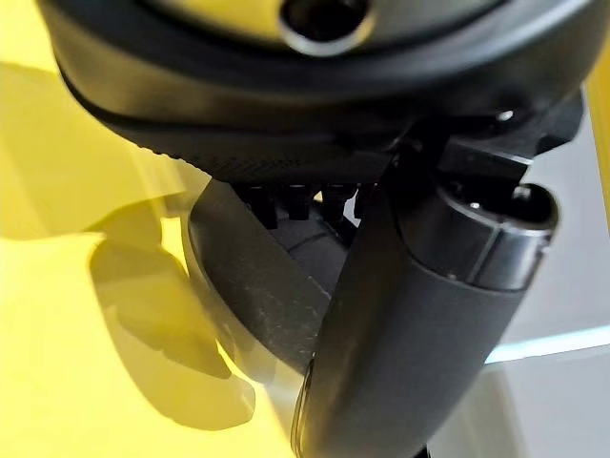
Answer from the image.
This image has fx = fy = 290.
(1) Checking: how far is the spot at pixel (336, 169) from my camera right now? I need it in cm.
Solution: 7.3 centimeters
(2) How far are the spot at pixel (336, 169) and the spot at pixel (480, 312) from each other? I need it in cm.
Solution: 4.7 centimeters
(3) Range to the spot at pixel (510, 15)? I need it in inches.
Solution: 1.7 inches
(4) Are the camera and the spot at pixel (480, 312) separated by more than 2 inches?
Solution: Yes
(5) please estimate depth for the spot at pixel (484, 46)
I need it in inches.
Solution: 1.9 inches
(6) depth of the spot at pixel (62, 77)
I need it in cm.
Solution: 5.5 centimeters
